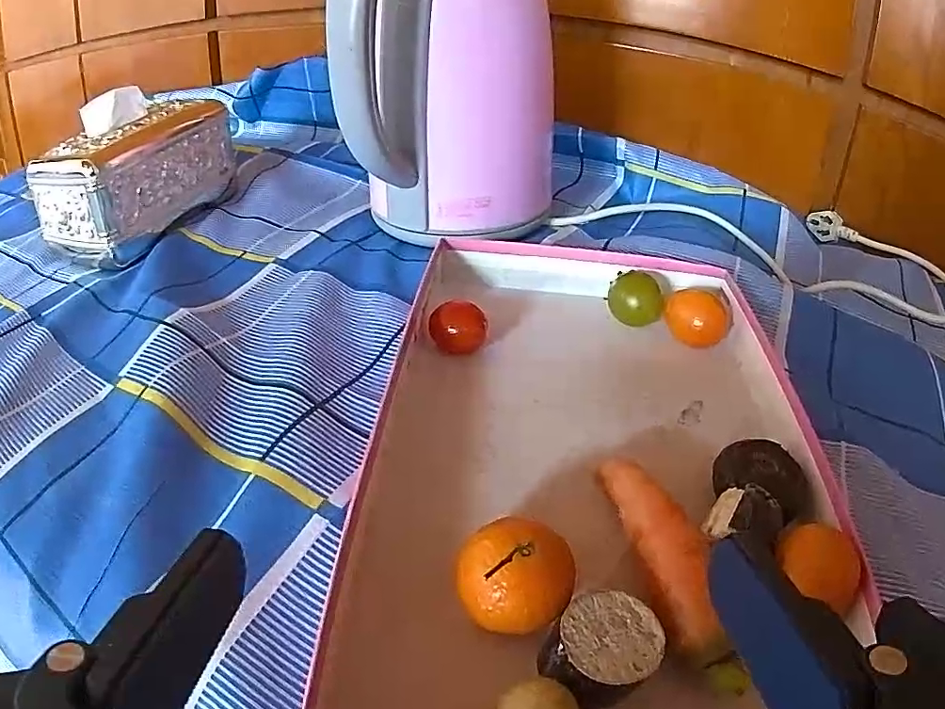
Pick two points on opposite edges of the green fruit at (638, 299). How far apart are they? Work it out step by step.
Physical size ≈ 3.4 cm
Opposite edges: (606, 299), (664, 299)
Size in pixels = 664 − 606 = 58 px
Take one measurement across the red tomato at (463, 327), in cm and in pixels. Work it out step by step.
Physical size ≈ 3.2 cm
Opposite edges: (427, 324), (487, 330)
Size in pixels = √((487 − 427)² + (330 − 324)²) = 60 px
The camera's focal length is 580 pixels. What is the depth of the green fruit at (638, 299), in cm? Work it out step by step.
Distance from the camera = focal length × physical size ÷ size in pixels = 580 × 3.4 ÷ 58 = 34.0 cm
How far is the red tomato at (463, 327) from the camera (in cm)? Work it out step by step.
Distance from the camera = focal length × physical size ÷ size in pixels = 580 × 3.2 ÷ 60 = 30.9 cm
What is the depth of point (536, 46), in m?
0.355
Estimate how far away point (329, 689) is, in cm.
15.3
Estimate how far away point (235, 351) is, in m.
0.314
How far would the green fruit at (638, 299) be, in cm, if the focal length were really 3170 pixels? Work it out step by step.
Distance from the camera = focal length × physical size ÷ size in pixels = 3170 × 3.4 ÷ 58 = 185.8 cm
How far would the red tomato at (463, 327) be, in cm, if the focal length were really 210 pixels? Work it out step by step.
Distance from the camera = focal length × physical size ÷ size in pixels = 210 × 3.2 ÷ 60 = 11.2 cm
